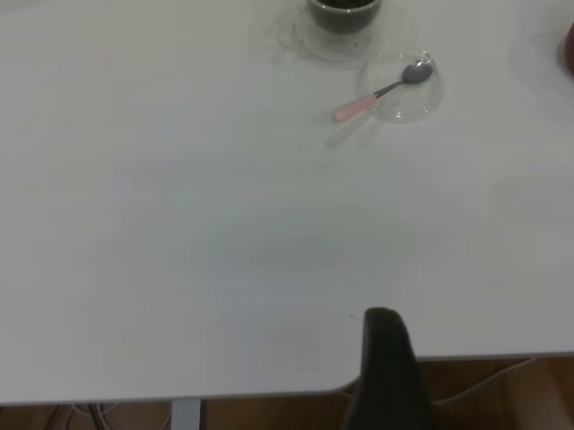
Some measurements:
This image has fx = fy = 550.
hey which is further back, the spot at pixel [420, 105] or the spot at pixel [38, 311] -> spot at pixel [420, 105]
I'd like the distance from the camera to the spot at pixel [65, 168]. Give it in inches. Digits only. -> 21.2
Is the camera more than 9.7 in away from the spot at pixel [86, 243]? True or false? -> True.
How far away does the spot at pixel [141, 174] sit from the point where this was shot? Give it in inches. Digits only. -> 21.1
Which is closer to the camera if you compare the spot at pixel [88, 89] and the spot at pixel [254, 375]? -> spot at pixel [254, 375]
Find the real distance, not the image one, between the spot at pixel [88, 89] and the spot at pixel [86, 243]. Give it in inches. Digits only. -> 7.0
